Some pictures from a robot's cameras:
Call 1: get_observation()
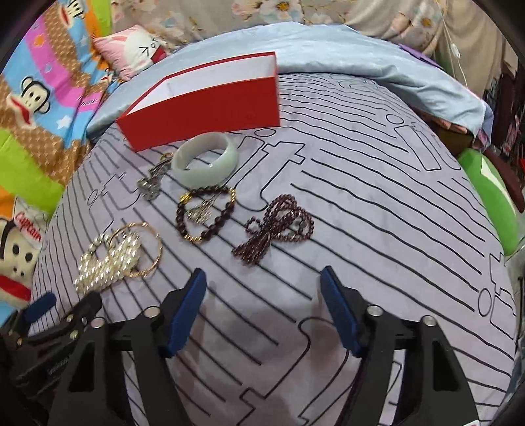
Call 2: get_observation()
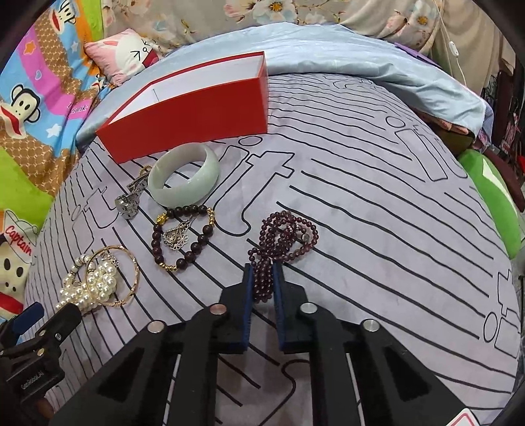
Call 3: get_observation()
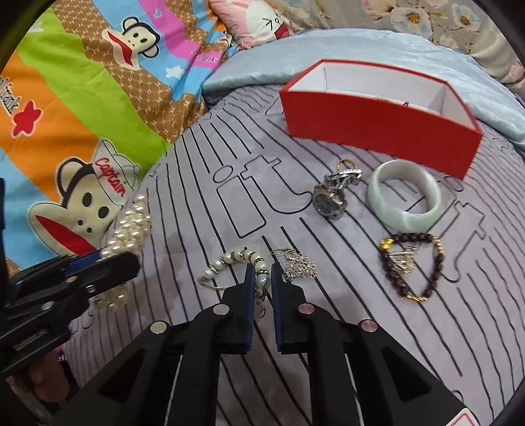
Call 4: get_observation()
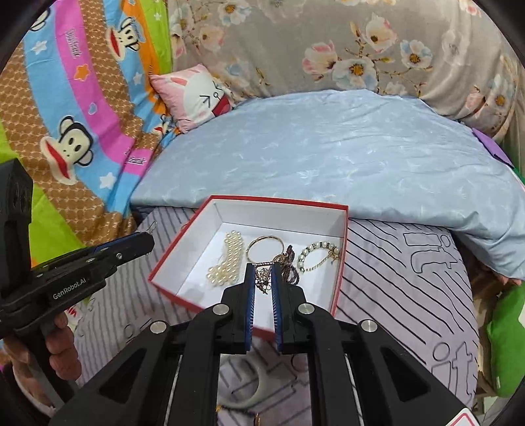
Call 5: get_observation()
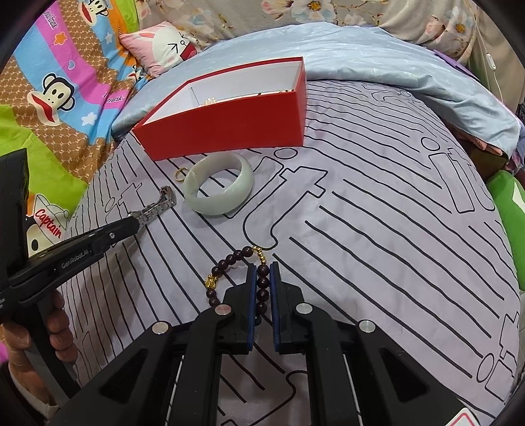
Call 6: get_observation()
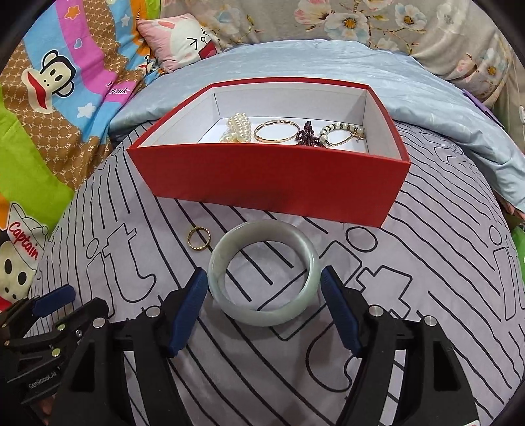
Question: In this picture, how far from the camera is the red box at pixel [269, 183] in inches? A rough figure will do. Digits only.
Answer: 6

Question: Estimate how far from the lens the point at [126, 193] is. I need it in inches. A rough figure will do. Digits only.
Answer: 8

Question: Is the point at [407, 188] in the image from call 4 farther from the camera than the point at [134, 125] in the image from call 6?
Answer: no

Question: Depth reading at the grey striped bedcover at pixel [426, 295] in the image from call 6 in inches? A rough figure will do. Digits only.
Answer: 4

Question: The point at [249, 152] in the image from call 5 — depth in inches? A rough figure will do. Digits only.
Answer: 9

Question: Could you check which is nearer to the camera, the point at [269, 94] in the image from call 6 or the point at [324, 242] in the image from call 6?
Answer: point at [324, 242] in the image from call 6

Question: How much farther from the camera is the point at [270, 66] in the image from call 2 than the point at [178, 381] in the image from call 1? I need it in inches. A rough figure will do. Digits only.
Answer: 8

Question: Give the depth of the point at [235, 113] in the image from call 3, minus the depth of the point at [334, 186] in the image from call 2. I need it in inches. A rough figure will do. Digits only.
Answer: 7

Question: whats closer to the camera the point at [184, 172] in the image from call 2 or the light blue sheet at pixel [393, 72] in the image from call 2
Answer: point at [184, 172] in the image from call 2

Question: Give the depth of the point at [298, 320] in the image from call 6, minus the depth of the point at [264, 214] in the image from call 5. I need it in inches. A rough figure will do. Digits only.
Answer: -2

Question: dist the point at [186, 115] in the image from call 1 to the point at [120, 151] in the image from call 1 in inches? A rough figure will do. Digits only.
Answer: 7

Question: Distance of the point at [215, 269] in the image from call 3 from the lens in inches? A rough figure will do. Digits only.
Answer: 7

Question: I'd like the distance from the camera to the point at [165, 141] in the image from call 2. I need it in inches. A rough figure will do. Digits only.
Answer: 8

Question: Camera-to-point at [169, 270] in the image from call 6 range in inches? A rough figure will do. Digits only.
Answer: 6

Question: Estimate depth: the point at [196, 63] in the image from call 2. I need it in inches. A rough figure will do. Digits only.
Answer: 16

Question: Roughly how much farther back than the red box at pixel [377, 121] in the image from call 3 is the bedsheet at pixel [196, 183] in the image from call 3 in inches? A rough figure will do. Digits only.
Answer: 3

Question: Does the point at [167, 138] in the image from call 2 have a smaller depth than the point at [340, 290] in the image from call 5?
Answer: no

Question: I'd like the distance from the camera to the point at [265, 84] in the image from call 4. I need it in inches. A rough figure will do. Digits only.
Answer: 35

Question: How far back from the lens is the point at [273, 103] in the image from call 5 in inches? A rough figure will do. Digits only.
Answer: 7

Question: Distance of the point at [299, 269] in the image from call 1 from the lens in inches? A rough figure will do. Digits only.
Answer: 5

